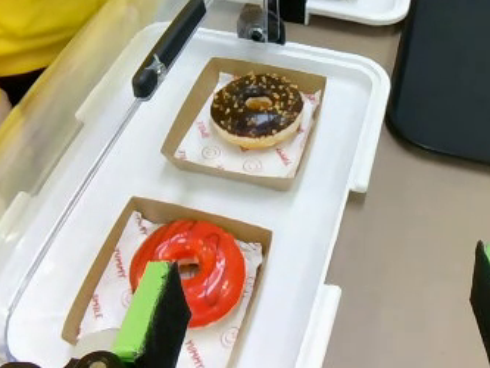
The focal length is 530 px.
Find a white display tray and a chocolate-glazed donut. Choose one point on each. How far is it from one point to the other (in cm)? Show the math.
White display tray: at (383, 0), depth ≈ 70.4 cm
Chocolate-glazed donut: at (259, 108), depth ≈ 53.2 cm
Difference in the image plane ≈ 21.7 cm
Depth difference = 70.4 - 53.2 = 17.2 cm
Total distance = √(difference in the image plane² + depth difference²) = √(21.7² + 17.2²) = 27.7 cm
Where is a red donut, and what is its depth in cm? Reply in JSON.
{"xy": [196, 243], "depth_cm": 40.4}
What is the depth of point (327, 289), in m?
0.400
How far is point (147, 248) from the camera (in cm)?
40.4
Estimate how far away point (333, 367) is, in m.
0.385
